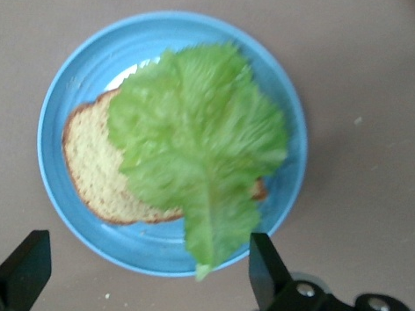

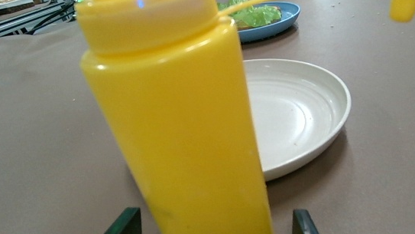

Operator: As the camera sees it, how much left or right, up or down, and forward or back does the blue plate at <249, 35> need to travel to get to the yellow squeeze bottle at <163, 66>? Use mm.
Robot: 35 mm left, 109 mm down, 404 mm back
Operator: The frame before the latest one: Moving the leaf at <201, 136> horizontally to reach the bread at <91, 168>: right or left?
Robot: left
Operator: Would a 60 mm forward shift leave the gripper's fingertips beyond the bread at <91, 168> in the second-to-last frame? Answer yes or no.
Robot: no
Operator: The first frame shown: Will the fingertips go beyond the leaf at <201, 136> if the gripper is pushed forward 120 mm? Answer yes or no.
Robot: yes
